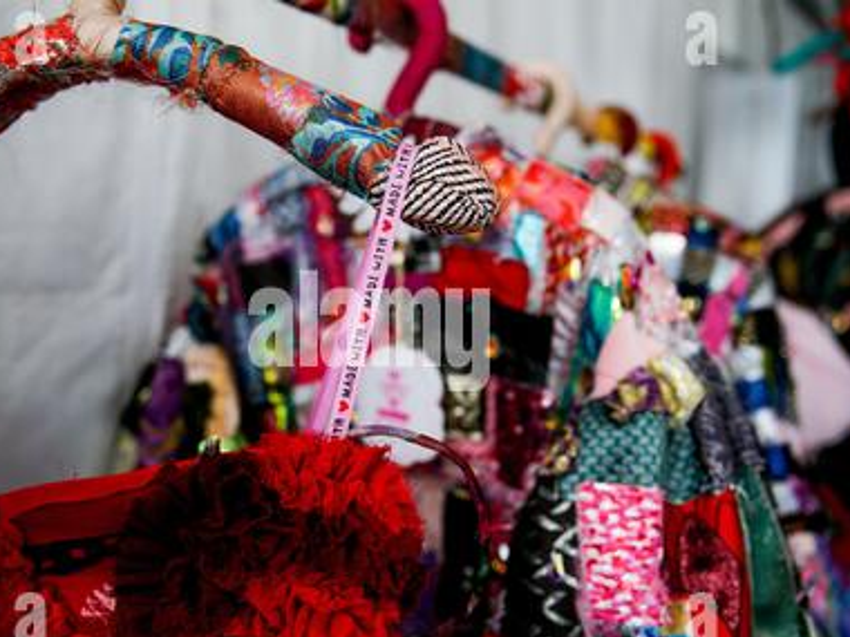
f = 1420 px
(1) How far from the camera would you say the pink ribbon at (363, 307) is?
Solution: 26 in
